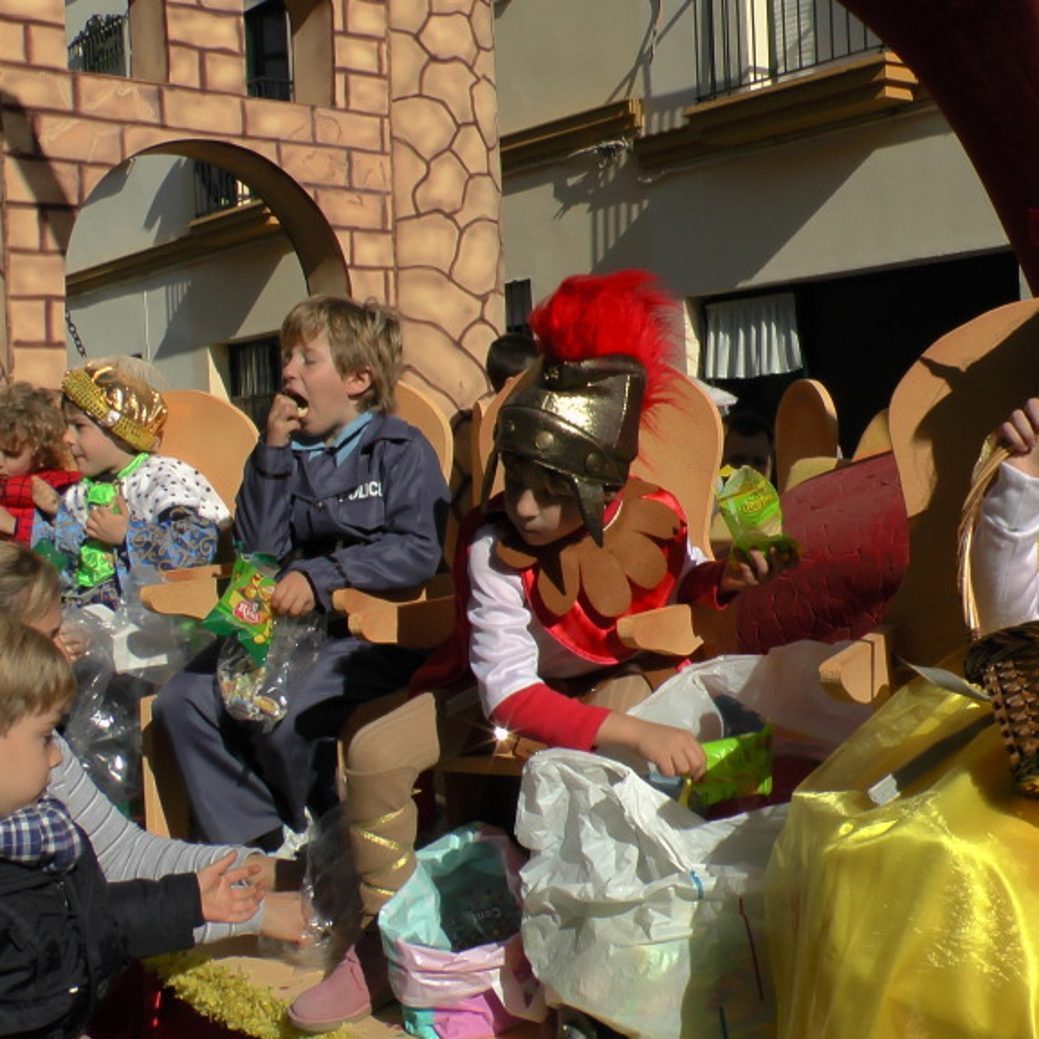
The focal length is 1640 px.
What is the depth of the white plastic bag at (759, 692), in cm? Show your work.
Edge pixels: (633, 708), (867, 718)
Actual span across the view ≈ 38.0 cm
Apparent span = √((867 − 633)² + (718 − 708)²) = 234 px
Distance from the camera = focal length × actual span ÷ apparent span = 1640 × 38.0 ÷ 234 = 266.3 cm
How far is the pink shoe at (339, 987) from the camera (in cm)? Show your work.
Edge pixels: (292, 1025), (380, 940)
Actual span across the view ≈ 19.4 cm
Apparent span = √((380 − 292)² + (1025 − 940)²) = 122 px
Distance from the camera = focal length × actual span ÷ apparent span = 1640 × 19.4 ÷ 122 = 260.8 cm
